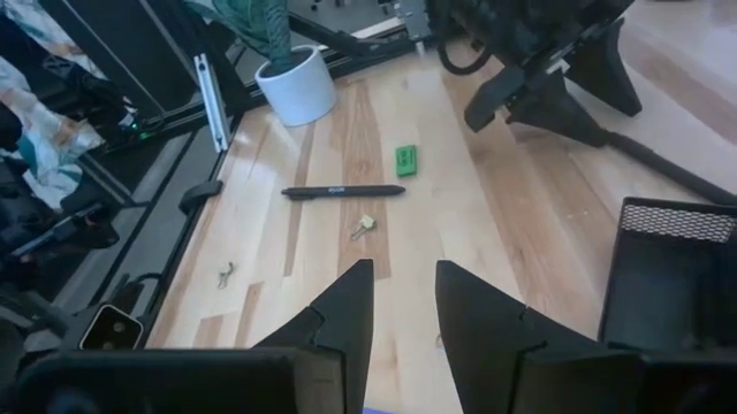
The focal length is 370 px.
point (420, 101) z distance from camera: 18.1 inches
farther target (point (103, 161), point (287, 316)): point (103, 161)
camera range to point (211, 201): 18.4 inches
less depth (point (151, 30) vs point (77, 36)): point (77, 36)
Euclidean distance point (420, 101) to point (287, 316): 11.8 inches
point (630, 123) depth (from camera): 12.5 inches
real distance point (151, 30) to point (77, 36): 31.0 inches
